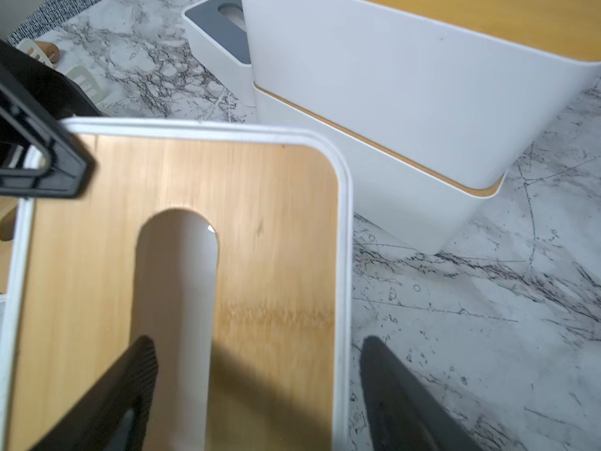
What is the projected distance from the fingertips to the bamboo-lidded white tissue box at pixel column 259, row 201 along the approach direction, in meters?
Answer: about 0.029 meters
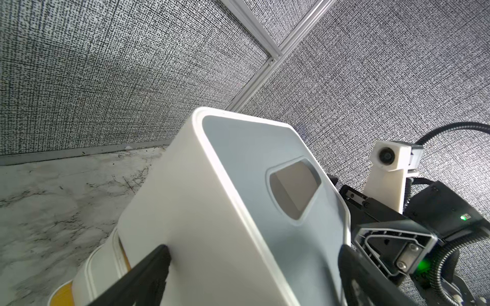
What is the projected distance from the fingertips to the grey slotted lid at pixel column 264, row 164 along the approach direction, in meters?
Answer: about 0.036 meters
